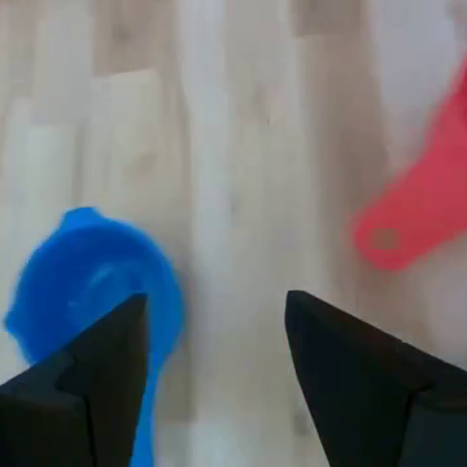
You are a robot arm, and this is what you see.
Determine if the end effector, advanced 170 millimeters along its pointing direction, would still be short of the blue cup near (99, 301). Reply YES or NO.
NO
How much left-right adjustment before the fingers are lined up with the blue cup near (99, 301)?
Should be 2.2 inches to the left.
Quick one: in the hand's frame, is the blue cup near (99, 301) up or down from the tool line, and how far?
Shift 2.4 inches down.
